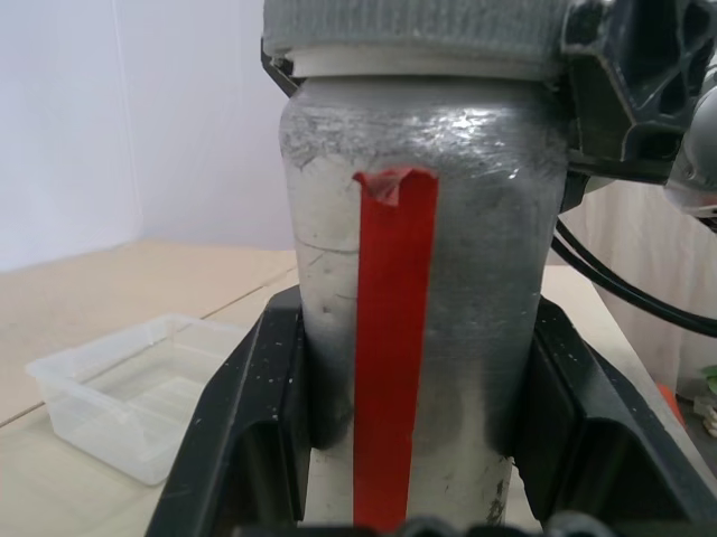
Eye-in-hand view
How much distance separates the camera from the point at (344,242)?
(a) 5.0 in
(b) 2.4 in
b
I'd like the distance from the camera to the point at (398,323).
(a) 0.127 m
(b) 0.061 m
b
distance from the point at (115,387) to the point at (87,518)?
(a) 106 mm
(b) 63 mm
a
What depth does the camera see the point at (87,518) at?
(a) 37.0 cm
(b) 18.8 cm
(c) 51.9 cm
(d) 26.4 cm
b
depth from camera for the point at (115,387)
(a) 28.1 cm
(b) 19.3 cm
a
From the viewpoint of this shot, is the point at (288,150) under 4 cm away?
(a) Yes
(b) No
b
